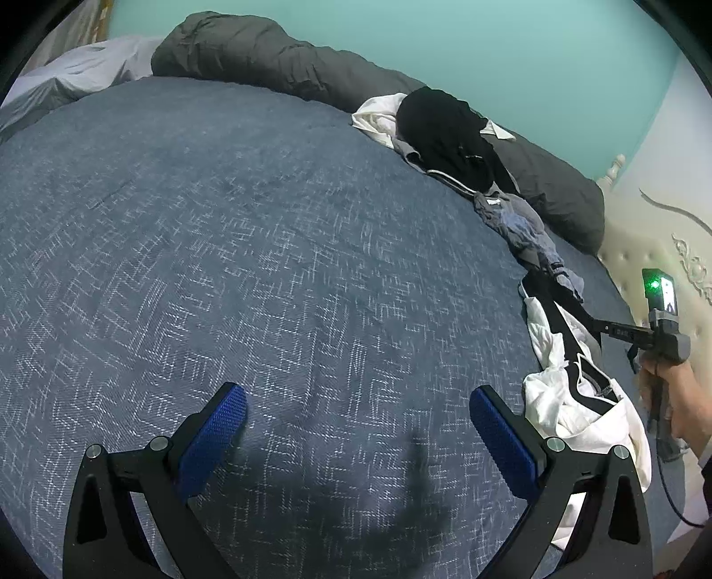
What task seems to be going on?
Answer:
Someone seems to be using hand-held grippers to handle or tidy clothes on a bed.
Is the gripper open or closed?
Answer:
Open
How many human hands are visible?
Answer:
One hand
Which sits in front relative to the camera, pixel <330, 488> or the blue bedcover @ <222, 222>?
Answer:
pixel <330, 488>
